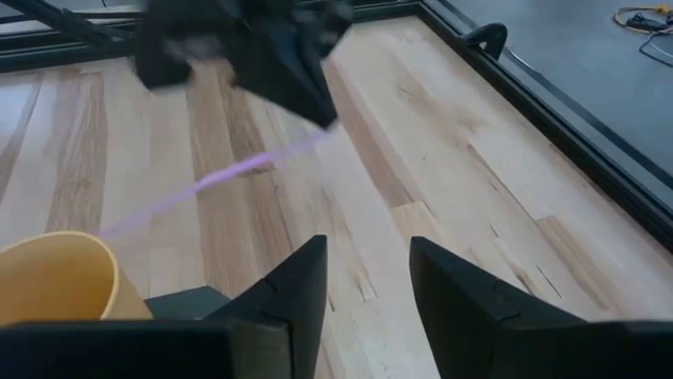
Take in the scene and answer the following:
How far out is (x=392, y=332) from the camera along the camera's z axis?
0.809 feet

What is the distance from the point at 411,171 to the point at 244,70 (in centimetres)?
19.6

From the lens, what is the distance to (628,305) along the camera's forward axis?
26.0 centimetres

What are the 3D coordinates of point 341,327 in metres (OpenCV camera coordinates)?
(0.004, 0.098, 0.248)

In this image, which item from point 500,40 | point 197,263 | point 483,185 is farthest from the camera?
point 500,40

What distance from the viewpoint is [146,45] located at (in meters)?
0.201

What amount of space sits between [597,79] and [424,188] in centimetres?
243.2

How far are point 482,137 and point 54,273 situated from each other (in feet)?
1.321

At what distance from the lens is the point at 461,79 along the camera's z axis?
47.4 centimetres

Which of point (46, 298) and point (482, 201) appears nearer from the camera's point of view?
point (46, 298)

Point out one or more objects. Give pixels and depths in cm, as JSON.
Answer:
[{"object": "thin pink straw", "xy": [210, 180], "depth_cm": 34.6}]

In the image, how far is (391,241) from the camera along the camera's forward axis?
30.0cm

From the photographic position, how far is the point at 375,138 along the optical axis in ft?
1.285

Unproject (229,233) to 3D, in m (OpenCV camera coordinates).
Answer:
(-0.095, 0.037, 0.307)

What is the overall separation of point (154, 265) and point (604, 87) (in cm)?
258.8

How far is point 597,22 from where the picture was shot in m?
2.568

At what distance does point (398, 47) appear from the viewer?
0.524 metres

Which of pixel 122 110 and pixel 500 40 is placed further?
pixel 500 40
